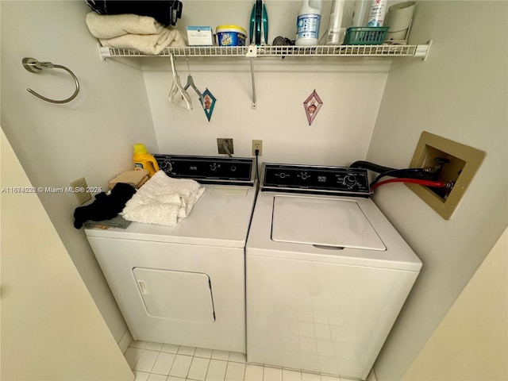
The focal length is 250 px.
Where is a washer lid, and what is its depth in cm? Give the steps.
Position in the image: (323, 223)
Edges: (273, 214), (379, 236)
Size in the image = √((379 − 273)² + (236 − 214)²) = 108 px
Real size ≈ 52.2 cm
Distance = focal length × real size ÷ size in the image = 250 × 52.2 ÷ 108 = 120.8 cm
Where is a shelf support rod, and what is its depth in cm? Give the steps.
Position in the image: (252, 56)
Edges: (252, 44), (254, 109)
Size in the image = √((254 − 252)² + (109 − 44)²) = 65 px
Real size ≈ 30.7 cm
Distance = focal length × real size ÷ size in the image = 250 × 30.7 ÷ 65 = 118.1 cm
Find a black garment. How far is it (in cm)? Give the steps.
Position in the image: (105, 205)
Edges: (74, 222), (135, 188)
Size in the image = √((135 − 74)² + (222 − 188)²) = 70 px
Real size ≈ 32.8 cm
Distance = focal length × real size ÷ size in the image = 250 × 32.8 ÷ 70 = 117.1 cm
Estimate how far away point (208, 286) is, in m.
1.20
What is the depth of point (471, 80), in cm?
89.1
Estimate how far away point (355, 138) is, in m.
1.62
